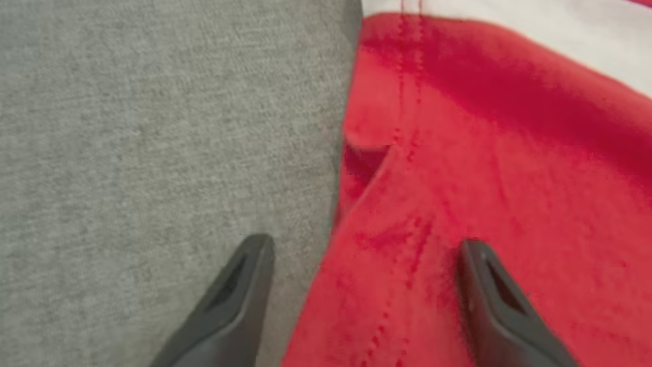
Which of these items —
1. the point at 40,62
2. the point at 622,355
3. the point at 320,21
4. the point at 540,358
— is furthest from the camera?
the point at 320,21

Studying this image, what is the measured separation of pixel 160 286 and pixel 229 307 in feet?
0.07

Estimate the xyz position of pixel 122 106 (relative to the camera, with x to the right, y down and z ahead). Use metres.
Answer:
(-0.051, -0.019, 0.119)

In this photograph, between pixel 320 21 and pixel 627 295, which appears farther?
pixel 320 21

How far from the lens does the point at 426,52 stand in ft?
0.41

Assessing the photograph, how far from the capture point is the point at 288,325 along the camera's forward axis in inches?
3.79

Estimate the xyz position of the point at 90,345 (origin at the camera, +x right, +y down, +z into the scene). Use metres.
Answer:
(-0.046, 0.032, 0.088)

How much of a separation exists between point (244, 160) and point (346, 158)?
2.5cm

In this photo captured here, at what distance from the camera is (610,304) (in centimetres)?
10.0

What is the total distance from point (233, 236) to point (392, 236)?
0.117 ft

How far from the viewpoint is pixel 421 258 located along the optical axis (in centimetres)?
10.0

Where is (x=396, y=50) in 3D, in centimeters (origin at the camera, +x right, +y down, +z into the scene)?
(1.9, -3.6, 12.7)

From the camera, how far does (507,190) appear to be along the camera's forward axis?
0.11m

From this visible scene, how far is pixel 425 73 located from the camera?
0.412 ft

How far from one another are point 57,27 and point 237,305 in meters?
0.10

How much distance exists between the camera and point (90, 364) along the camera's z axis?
3.38 inches

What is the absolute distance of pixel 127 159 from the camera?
0.11m

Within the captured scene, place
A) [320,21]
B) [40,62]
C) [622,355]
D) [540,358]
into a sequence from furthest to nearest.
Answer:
[320,21]
[40,62]
[622,355]
[540,358]

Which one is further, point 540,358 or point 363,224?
point 363,224

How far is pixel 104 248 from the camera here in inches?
3.87

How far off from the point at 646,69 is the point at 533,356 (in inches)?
4.36

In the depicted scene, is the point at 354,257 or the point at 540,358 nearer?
the point at 540,358

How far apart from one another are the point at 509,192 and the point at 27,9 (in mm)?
138
